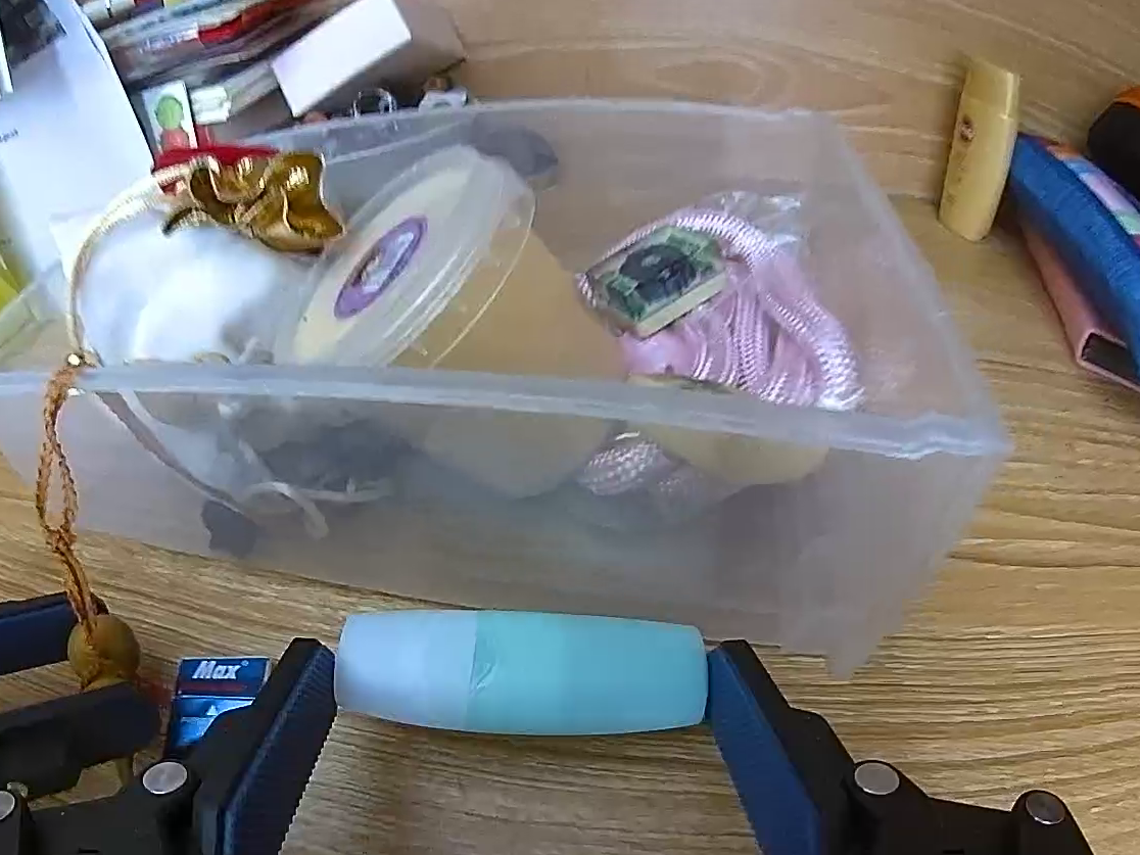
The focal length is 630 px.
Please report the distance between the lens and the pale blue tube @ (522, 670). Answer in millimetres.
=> 111 millimetres.
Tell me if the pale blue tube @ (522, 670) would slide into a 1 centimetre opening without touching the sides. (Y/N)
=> N.
